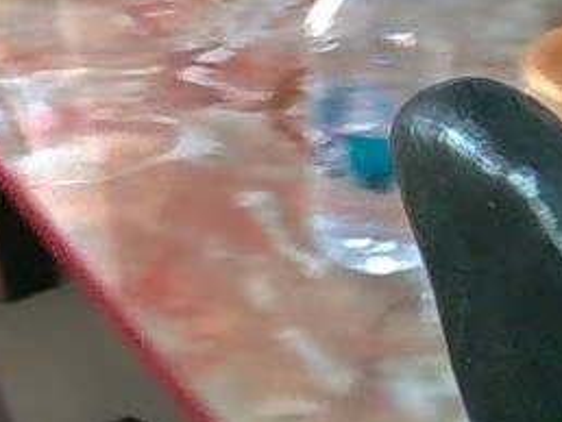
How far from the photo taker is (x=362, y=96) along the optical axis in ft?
1.111

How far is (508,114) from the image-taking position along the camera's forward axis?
95 millimetres

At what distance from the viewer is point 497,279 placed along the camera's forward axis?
8.6 cm

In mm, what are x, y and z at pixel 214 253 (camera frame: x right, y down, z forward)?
(-29, 18, 393)

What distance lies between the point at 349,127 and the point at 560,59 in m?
0.137

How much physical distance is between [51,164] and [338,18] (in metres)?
0.202

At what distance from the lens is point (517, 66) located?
22.08 inches

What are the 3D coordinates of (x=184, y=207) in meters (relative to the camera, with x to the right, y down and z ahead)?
(-0.047, -0.002, 0.426)

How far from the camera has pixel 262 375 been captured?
1.068ft

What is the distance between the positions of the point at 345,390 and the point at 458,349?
22.7 centimetres

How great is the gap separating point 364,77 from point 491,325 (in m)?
0.256

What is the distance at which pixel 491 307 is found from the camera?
0.287 feet

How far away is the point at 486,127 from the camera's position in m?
0.093

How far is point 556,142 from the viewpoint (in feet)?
0.288

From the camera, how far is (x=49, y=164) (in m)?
0.467

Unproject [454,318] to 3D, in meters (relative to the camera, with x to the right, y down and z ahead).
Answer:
(0.017, 0.011, 0.097)
